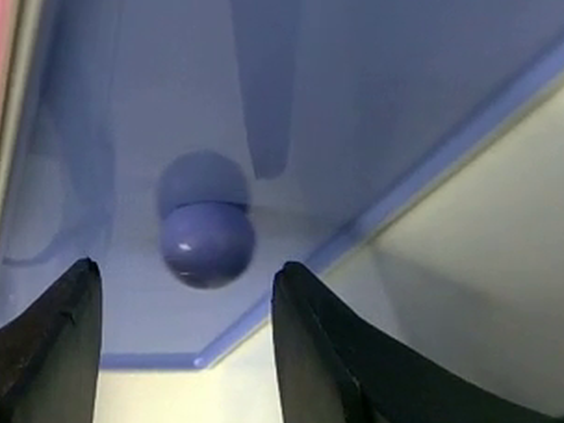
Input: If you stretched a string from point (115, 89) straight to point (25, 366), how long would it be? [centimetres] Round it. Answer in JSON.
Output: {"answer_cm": 4}
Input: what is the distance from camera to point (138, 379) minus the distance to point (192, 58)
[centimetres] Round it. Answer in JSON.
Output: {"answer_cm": 25}
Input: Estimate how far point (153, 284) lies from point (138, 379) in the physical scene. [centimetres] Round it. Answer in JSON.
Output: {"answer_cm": 18}
